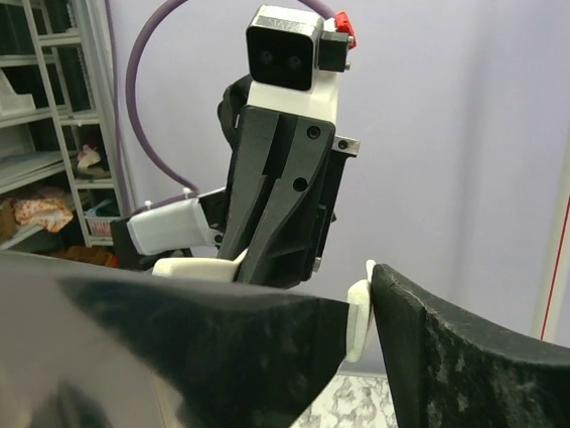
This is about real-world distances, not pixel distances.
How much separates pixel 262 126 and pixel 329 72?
0.191 ft

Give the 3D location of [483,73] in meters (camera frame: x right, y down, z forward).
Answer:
(0.314, -0.222, 0.620)

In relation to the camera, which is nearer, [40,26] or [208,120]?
[208,120]

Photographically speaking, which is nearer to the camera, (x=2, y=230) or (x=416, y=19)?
(x=416, y=19)

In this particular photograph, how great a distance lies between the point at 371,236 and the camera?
29.91 inches

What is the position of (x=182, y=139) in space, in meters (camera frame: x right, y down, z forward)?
(-0.199, -0.144, 0.769)

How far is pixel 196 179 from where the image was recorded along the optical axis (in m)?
0.794

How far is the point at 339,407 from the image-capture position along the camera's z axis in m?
0.759

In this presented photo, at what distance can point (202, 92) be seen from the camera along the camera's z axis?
726 mm

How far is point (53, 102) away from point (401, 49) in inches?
92.22

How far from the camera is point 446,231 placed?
2.385 ft

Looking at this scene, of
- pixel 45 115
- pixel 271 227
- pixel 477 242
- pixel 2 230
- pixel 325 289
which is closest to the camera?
pixel 271 227

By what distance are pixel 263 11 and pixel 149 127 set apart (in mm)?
597

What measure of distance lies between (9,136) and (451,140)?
2798 mm

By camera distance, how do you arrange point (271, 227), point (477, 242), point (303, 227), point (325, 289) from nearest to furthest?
point (271, 227)
point (303, 227)
point (477, 242)
point (325, 289)

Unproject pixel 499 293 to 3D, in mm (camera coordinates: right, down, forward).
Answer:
(412, 153, 752)

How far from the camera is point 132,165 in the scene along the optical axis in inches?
31.95

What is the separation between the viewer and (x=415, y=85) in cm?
64.7

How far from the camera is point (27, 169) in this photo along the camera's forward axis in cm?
235.7

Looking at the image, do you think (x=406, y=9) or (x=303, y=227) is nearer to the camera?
(x=303, y=227)

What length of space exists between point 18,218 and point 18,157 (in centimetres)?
52.5

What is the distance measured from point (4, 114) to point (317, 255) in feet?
8.479

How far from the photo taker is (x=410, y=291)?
0.114 meters
